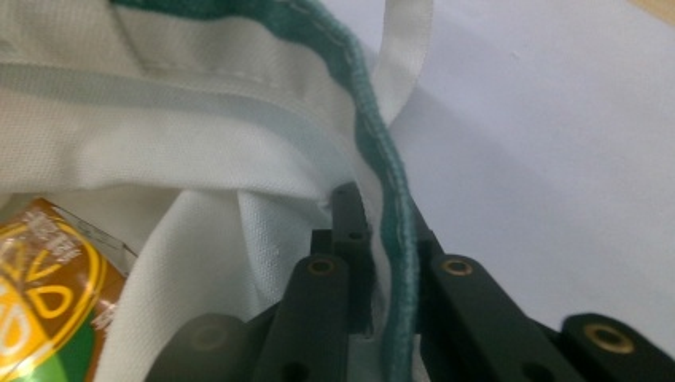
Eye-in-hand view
how far past the point at (x=569, y=303) is the point at (x=561, y=27), depth-wise -> 4.8 cm.
Looking at this photo, what's the depth of the point at (x=583, y=234)? -> 12.1 cm.
Depth of the point at (x=435, y=24) from the viewer? -> 16.5 cm.
How far is the point at (x=550, y=214) from me, looking through this camera? -> 12.5 cm.
Check whether the distance from the camera to the point at (x=507, y=233) exceeds 20 cm. Return a boolean. -> False
Quick sanity check: the point at (x=494, y=101) more than 32 cm out from the camera? Return a boolean. -> False
